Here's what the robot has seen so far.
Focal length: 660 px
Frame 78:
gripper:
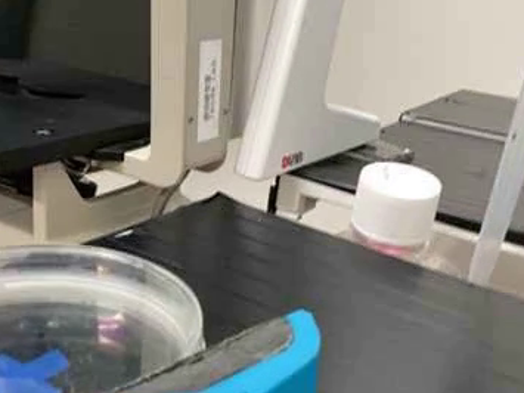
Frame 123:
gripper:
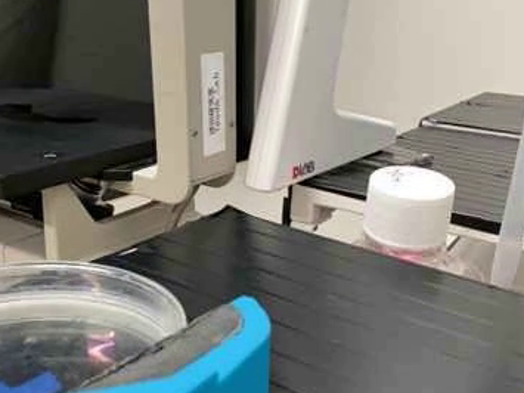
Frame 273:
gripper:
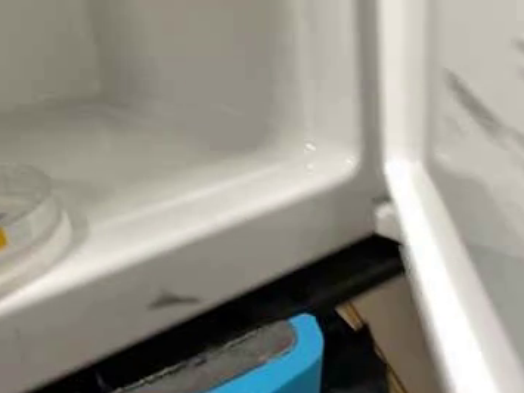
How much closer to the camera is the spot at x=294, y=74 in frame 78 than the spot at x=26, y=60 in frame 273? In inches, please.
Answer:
2.4 in
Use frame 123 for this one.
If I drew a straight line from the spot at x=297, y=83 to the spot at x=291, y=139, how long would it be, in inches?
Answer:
1.1 in
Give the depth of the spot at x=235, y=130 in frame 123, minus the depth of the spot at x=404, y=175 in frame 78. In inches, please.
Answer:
1.8 in
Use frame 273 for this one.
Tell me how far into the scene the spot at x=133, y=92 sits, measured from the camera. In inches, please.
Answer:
16.0 in
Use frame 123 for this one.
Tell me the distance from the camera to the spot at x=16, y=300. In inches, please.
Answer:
7.3 in
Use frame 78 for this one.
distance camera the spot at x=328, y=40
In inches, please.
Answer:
14.8 in
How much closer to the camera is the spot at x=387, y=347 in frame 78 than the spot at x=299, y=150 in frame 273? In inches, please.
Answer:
3.4 in
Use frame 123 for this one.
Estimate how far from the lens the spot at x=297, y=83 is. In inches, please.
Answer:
13.7 in
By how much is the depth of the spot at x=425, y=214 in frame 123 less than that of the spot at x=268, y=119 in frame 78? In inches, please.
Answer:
3.1 in
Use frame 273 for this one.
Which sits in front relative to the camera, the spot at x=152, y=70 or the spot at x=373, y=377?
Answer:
the spot at x=373, y=377
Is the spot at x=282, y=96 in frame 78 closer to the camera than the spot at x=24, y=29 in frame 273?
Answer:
yep
